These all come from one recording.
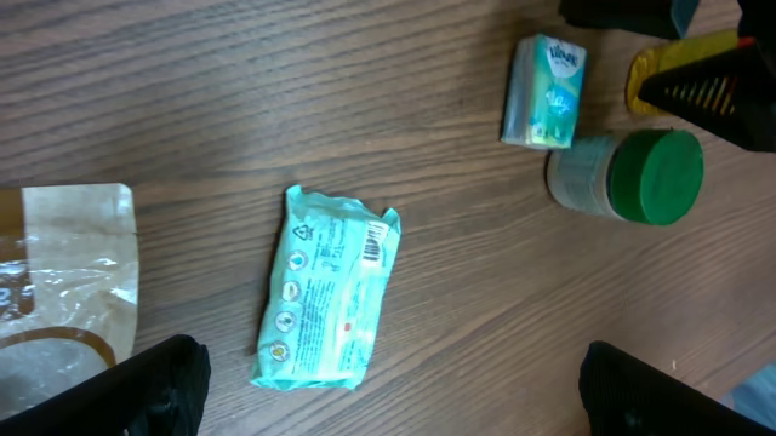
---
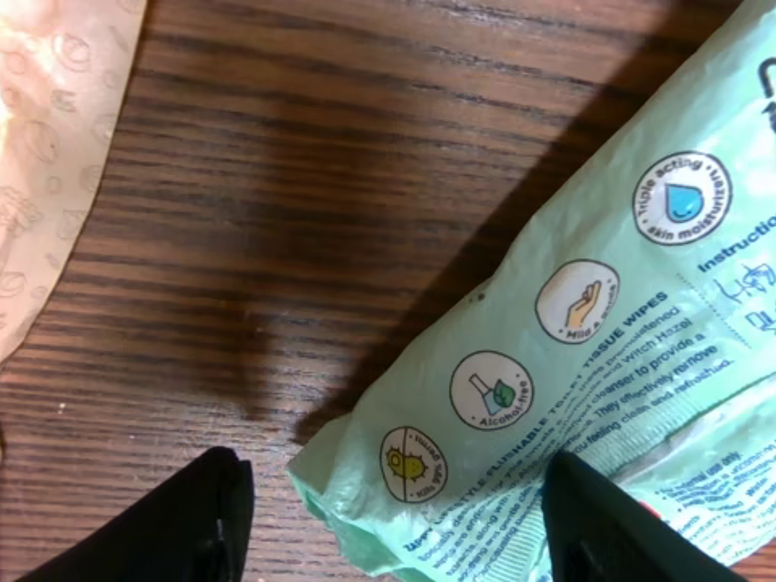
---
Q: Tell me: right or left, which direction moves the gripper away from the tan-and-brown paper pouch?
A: right
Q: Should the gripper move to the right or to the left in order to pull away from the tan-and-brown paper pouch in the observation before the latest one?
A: right
